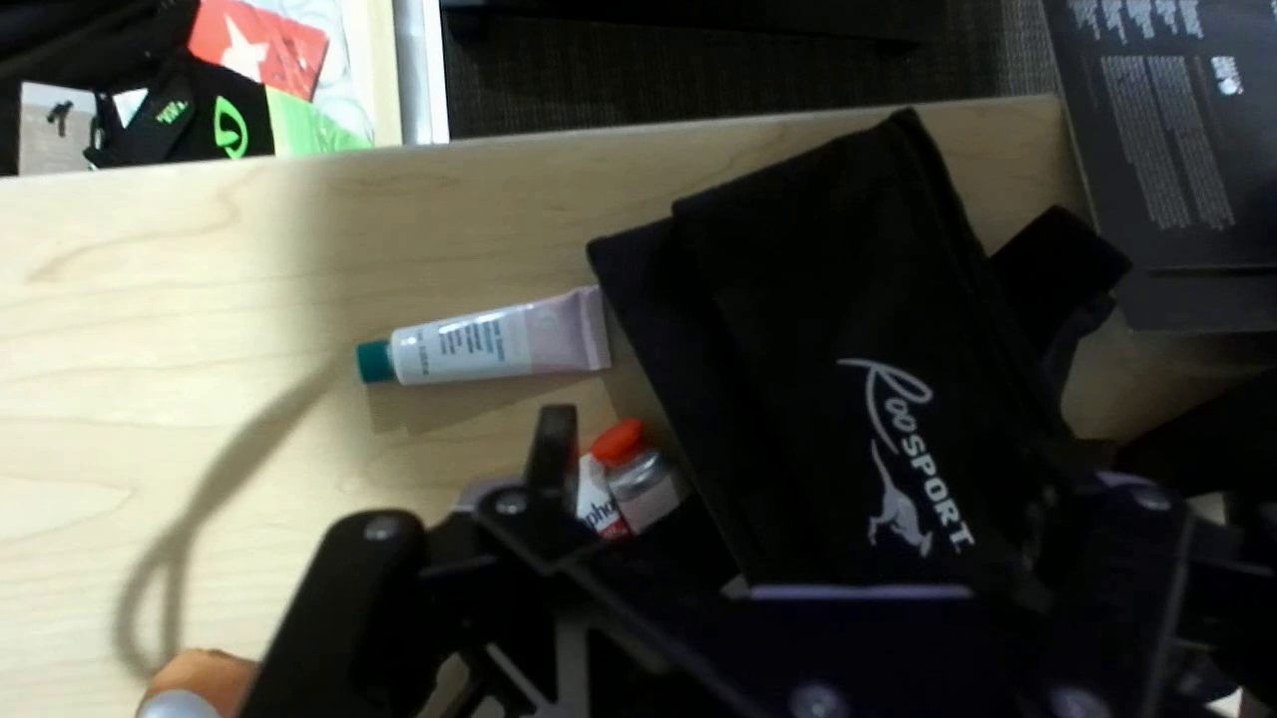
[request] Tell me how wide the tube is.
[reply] 1.9 centimetres
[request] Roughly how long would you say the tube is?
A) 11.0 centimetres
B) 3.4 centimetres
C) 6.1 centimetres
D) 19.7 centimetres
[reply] C) 6.1 centimetres
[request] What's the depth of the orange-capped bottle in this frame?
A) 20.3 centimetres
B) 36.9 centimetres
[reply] A) 20.3 centimetres
